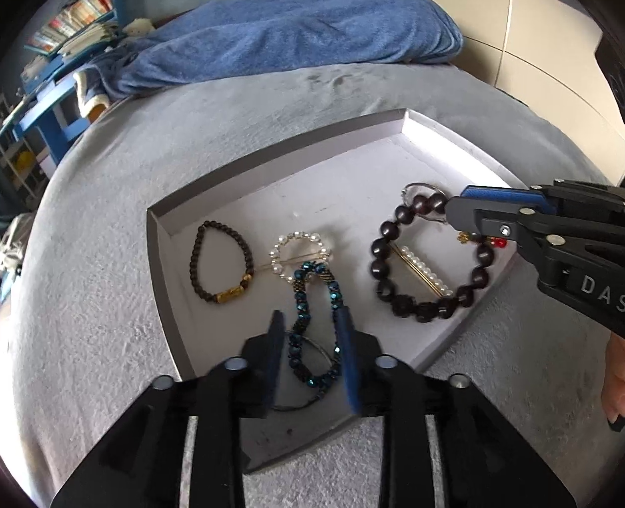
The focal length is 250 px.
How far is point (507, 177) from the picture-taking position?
0.18m

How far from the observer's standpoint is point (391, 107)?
336 mm

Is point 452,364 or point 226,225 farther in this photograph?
point 226,225

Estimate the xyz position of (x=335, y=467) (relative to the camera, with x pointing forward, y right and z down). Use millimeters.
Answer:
(92, 12, 111)

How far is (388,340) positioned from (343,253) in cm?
6.6

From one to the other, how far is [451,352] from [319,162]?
0.646 feet

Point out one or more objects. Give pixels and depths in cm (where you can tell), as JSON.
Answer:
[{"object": "white tray", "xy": [239, 179], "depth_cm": 19.4}, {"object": "pearl bar pin", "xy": [422, 270], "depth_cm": 15.5}, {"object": "small brown bracelet", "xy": [219, 267]}, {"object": "blue beaded bracelet", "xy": [312, 307]}, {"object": "pearl ring bracelet", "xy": [299, 252]}, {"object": "wardrobe", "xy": [552, 52]}]

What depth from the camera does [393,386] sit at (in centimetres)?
6.4

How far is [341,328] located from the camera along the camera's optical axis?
0.10m

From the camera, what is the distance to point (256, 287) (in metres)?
0.15

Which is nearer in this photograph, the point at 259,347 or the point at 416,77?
the point at 259,347

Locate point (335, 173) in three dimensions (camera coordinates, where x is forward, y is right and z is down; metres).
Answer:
(0.219, 0.021, -0.075)

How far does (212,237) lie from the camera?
0.18 meters

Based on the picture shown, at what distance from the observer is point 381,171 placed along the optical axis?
21.9cm

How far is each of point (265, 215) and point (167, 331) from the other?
11.7 centimetres

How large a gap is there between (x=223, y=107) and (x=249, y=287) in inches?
14.18

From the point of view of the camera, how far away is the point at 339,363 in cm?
12.4

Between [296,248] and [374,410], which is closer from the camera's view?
[374,410]
